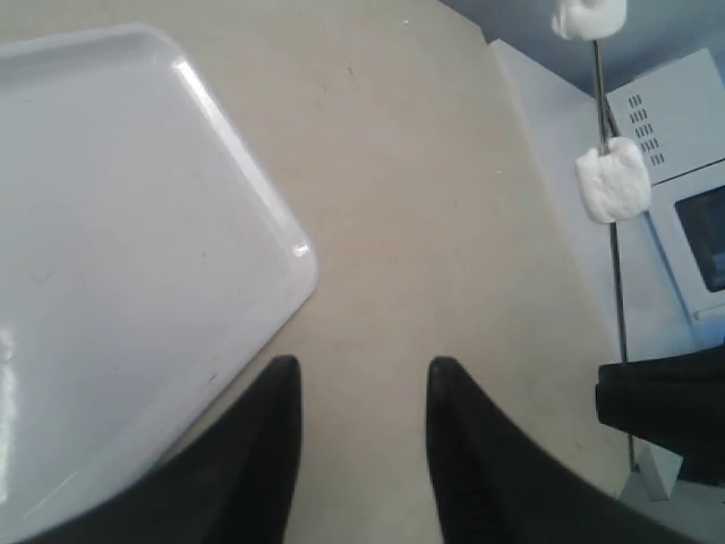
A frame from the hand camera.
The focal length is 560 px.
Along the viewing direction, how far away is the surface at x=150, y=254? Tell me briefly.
0.291 metres from the camera.
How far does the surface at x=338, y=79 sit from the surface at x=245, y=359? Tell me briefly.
Around 0.296 metres, point to point.
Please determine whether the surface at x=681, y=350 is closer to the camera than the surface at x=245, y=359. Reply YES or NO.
NO
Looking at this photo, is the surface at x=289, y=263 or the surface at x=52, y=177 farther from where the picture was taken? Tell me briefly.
The surface at x=289, y=263 is the farther one.
